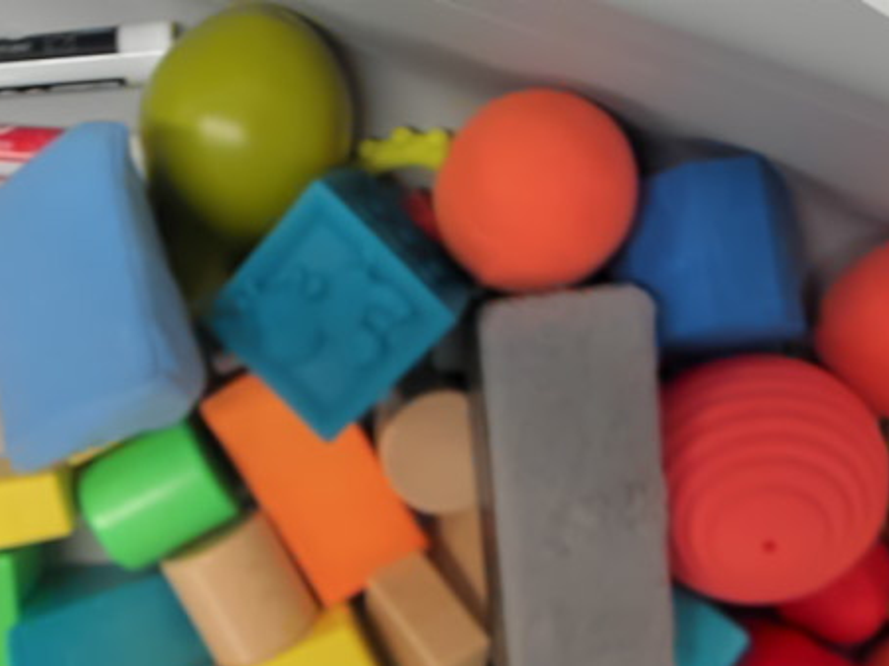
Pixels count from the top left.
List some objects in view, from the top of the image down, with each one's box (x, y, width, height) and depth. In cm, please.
- orange ball: [436, 89, 203, 203], 28.3 cm
- teal textured cube: [211, 169, 262, 270], 28.3 cm
- orange rectangular block: [201, 374, 227, 231], 35.9 cm
- green cylinder block: [79, 422, 160, 147], 34.3 cm

